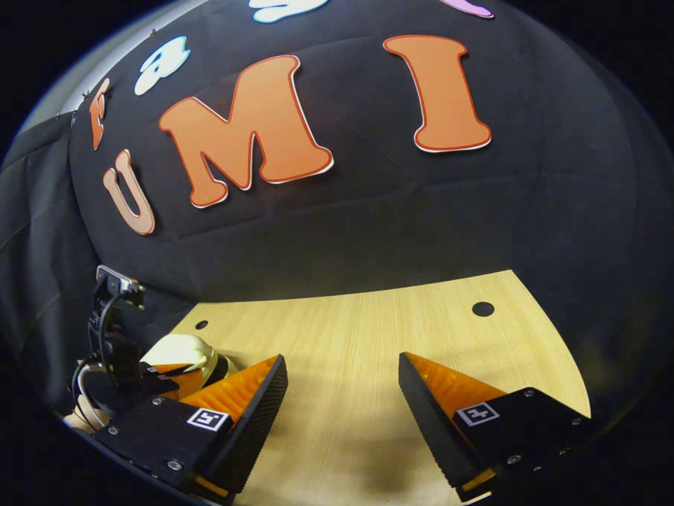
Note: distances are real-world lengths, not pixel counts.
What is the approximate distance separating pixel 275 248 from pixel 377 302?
307 millimetres

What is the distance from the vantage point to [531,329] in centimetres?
35.6

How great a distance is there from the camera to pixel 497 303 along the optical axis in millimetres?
465

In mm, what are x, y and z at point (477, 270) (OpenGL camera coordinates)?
(381, -54, -568)

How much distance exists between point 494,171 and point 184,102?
28.00 inches

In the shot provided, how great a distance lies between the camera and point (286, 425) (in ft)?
1.048

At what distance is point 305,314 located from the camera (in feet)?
2.098

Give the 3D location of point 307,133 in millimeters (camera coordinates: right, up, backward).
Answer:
(-55, 257, -398)

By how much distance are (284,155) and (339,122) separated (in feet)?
0.423

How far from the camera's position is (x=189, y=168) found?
1.485 feet

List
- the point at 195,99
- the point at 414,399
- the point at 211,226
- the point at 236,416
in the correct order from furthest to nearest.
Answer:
1. the point at 211,226
2. the point at 195,99
3. the point at 414,399
4. the point at 236,416

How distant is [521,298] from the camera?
445 millimetres

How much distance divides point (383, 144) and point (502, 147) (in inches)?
10.38

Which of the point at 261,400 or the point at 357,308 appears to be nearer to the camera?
the point at 261,400

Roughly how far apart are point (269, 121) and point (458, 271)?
1.958ft

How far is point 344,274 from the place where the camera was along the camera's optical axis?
2.046 feet

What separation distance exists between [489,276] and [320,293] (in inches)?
19.17

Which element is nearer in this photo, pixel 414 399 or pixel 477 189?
pixel 414 399

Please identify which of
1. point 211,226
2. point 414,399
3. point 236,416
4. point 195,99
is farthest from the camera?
point 211,226

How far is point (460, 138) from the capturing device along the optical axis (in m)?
0.376

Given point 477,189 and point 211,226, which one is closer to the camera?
point 477,189

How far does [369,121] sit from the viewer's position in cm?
38.1

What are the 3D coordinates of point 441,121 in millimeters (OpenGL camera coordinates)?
(200, 285, -363)
